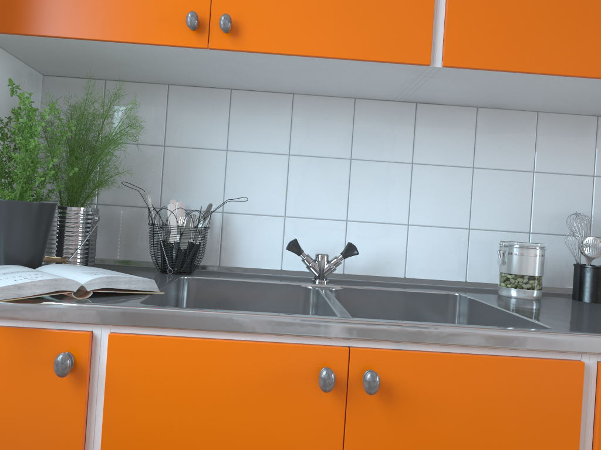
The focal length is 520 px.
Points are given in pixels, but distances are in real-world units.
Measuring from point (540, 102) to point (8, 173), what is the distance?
1399 millimetres

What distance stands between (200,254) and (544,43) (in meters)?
1.00

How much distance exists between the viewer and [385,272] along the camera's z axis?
1568mm

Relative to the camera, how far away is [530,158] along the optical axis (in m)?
1.58

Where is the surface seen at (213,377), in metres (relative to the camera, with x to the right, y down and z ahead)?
(-0.12, 0.27, 0.88)

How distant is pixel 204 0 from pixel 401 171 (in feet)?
2.45

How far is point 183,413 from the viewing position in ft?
2.90

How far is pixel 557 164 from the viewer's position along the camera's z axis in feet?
5.20

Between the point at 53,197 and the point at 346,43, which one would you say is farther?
the point at 53,197

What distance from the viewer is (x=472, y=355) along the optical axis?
2.95 ft

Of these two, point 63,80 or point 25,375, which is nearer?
point 25,375

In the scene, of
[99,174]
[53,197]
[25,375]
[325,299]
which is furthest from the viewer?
[53,197]

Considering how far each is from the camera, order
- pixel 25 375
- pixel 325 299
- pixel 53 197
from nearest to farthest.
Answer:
pixel 25 375 < pixel 325 299 < pixel 53 197

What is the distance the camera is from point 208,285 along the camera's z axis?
138cm

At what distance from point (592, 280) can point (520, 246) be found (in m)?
0.21

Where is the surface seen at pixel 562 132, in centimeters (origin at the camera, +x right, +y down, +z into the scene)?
(85, -27, 159)

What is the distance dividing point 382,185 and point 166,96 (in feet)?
2.30

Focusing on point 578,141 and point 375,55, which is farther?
point 578,141

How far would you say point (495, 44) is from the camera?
3.99 feet

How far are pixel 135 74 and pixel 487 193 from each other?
3.59 ft

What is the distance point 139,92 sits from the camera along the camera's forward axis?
5.08 ft

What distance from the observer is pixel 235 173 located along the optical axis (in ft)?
5.10

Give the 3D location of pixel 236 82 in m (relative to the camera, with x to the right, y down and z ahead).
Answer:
(-0.14, -0.39, 1.49)
